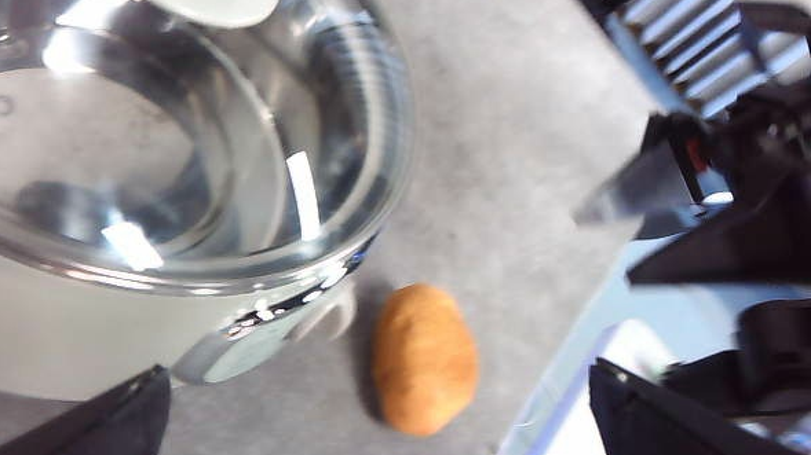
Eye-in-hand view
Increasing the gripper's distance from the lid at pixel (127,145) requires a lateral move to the right.
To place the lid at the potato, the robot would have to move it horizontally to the right in the image.
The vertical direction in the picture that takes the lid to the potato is down.
